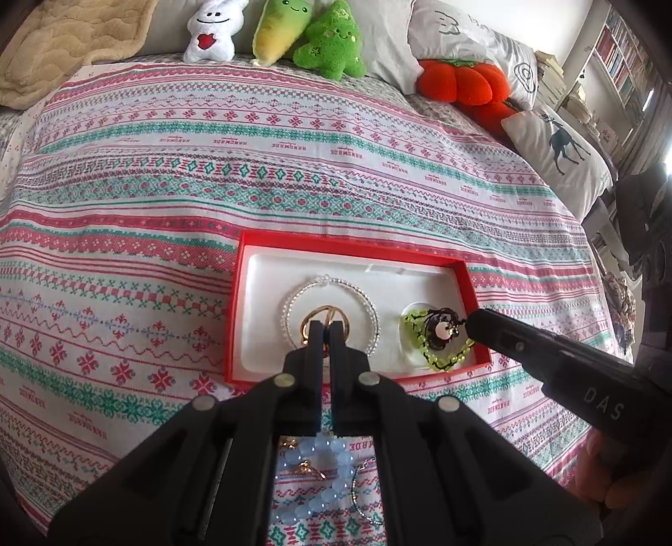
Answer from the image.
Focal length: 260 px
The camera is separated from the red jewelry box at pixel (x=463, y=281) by 0.196 m.
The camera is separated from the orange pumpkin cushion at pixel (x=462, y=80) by 0.529 m.
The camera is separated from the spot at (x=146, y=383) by 0.123 m.
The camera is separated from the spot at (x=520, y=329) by 0.101 m.
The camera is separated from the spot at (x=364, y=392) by 0.075 m.
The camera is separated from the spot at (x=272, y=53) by 0.395 m.
